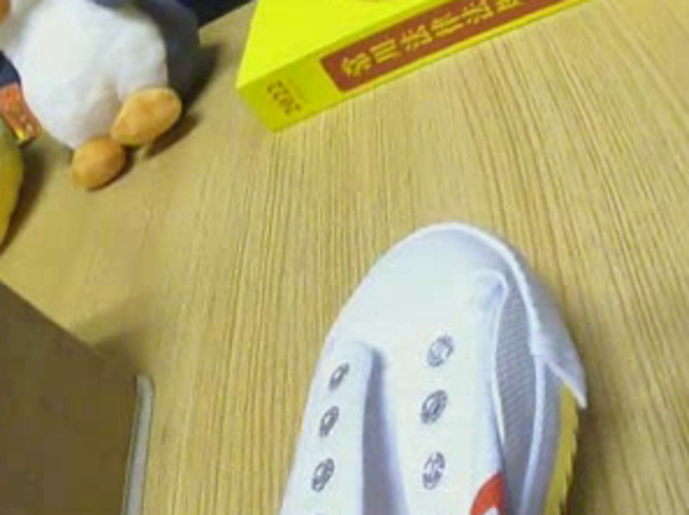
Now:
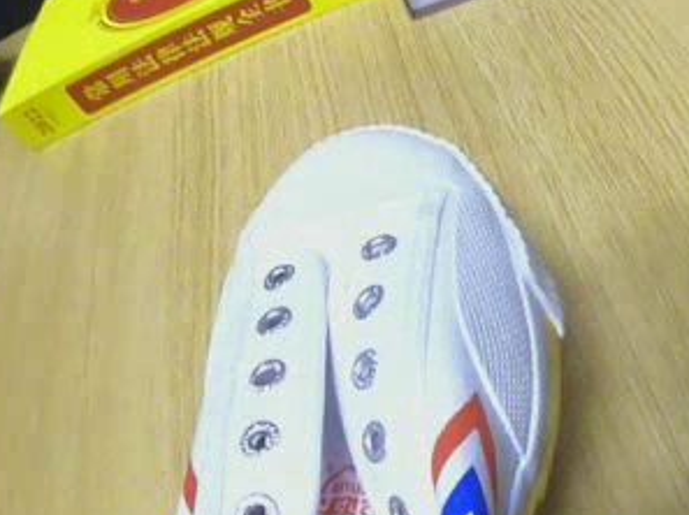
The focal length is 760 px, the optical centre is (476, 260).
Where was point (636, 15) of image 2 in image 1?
out of view
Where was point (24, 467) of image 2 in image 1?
hidden
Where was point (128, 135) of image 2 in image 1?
[401, 113]
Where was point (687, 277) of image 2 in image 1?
out of view
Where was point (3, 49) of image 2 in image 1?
[217, 30]
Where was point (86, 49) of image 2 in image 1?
[337, 22]
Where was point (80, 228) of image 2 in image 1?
[356, 213]
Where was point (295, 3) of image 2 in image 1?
out of view
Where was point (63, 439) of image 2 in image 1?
hidden
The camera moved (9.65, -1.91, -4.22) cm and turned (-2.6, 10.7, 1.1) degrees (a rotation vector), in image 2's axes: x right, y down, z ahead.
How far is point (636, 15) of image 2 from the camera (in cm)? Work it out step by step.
Same point in image 1: out of view, so can't triangulate
Estimated depth ≈ 35.6 cm
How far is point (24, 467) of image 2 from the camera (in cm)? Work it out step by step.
Same point in image 1: hidden, so can't triangulate
Estimated depth ≈ 28.7 cm
